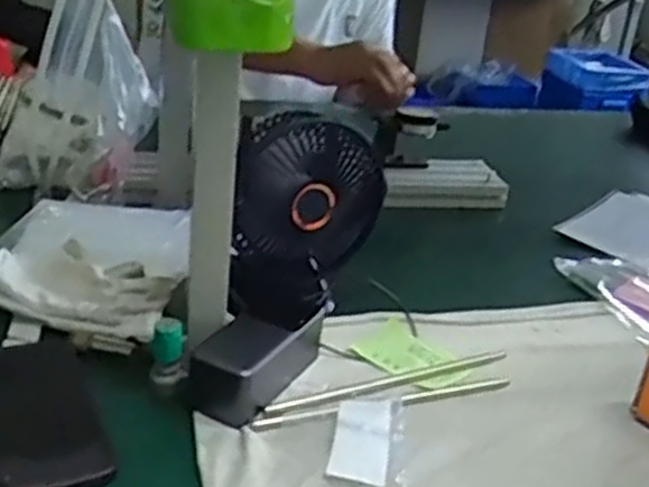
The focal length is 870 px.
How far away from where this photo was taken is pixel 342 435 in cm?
64.7

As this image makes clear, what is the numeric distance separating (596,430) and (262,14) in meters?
0.442

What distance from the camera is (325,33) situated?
175.9 centimetres

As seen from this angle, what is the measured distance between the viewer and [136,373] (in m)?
0.696

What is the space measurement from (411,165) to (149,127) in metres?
0.355

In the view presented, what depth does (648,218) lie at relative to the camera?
113.6cm

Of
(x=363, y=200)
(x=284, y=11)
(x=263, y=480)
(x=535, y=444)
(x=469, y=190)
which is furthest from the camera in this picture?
(x=469, y=190)

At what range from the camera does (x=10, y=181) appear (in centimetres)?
103.1

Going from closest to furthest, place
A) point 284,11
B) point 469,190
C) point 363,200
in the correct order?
point 284,11 < point 363,200 < point 469,190

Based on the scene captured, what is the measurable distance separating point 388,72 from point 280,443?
2.526 ft

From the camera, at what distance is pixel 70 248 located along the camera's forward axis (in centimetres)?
83.1

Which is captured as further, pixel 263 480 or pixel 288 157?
pixel 288 157

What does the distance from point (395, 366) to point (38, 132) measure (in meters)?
0.569

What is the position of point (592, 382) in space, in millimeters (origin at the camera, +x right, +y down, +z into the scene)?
(240, 124, 779)

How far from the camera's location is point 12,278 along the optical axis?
2.507 ft

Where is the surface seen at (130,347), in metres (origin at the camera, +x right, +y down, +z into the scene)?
(-0.162, 0.087, 0.726)

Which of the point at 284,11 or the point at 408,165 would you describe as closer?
the point at 284,11

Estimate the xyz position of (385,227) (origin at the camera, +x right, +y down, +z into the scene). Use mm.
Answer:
(77, -21, 1109)

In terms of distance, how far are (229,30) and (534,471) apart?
406mm

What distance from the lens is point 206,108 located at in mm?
626

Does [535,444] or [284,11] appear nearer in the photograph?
[284,11]

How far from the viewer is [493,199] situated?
116.3cm

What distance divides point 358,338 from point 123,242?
25.2 cm
